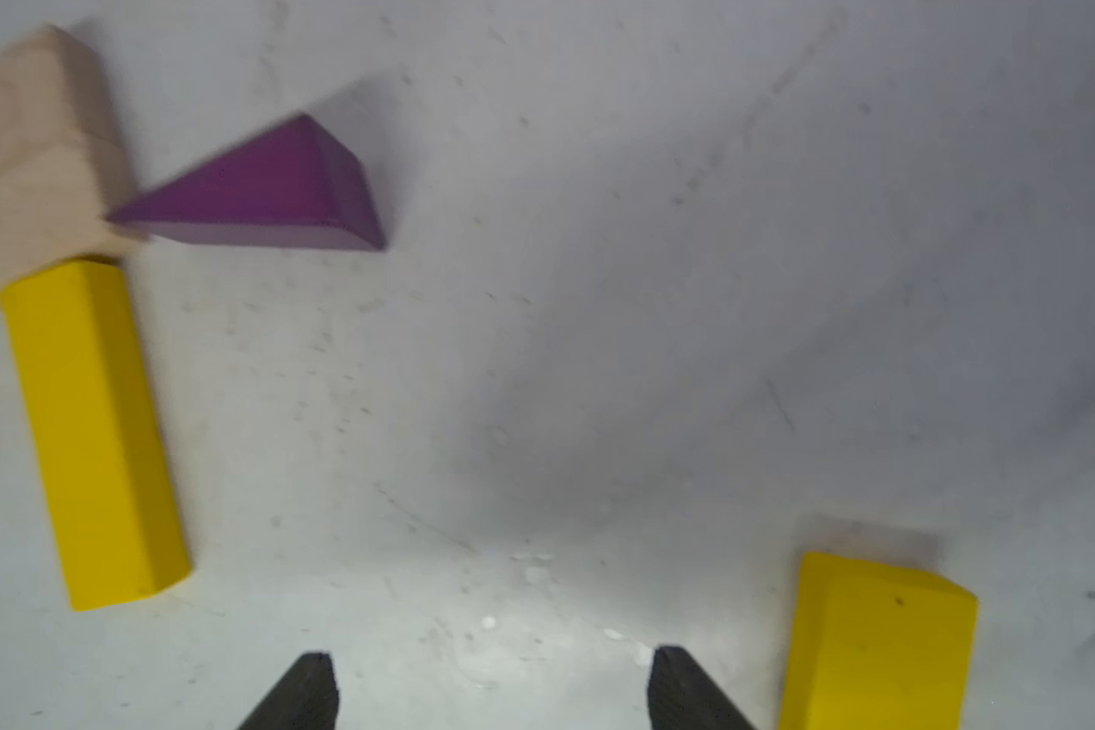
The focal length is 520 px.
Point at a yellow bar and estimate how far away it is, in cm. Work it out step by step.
Pixel: (67, 311)
Opposite edges: (56, 266), (134, 599)
Size in the image = √((134 − 56)² + (599 − 266)²) = 342 px
True size ≈ 9.2 cm
Depth = focal length × true size ÷ size in the image = 520 × 9.2 ÷ 342 = 14.0 cm
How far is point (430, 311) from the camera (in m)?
0.143
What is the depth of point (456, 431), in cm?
14.3
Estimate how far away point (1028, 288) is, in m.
0.118
